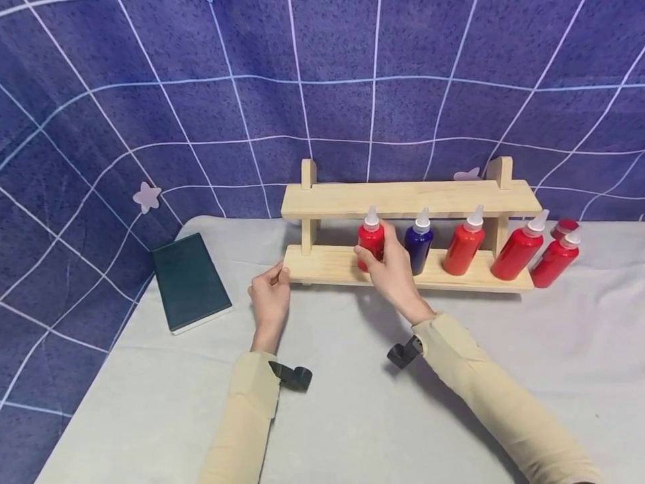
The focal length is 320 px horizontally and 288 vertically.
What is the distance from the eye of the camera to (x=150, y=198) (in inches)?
24.56

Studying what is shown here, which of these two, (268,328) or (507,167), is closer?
(268,328)

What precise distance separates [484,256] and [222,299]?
44.6 cm

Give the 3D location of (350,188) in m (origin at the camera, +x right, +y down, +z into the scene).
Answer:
(0.048, -0.101, 0.543)

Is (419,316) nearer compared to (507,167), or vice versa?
(419,316)

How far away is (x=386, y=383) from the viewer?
17.65 inches

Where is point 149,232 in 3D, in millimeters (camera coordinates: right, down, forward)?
(-343, -20, 638)

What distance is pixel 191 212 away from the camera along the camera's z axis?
72.5 centimetres

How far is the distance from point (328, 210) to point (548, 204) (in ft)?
1.479

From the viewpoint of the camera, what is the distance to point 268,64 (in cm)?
43.4

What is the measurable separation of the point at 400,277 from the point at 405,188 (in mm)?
196

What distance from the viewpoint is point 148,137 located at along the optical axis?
0.548 meters

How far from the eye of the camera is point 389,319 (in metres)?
0.511

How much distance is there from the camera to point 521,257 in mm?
449

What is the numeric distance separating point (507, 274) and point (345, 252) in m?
0.251

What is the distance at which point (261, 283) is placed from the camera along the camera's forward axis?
19.21 inches

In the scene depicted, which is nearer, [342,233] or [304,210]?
[304,210]

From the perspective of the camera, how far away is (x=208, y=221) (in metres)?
0.699

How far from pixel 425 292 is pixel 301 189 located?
11.29 inches

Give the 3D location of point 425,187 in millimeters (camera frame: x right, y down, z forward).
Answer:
(169, -100, 526)

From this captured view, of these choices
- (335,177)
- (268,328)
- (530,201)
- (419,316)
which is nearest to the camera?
(419,316)

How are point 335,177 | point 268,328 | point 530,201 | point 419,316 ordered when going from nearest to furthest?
point 419,316 < point 268,328 < point 530,201 < point 335,177

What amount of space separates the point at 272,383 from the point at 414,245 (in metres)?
0.276
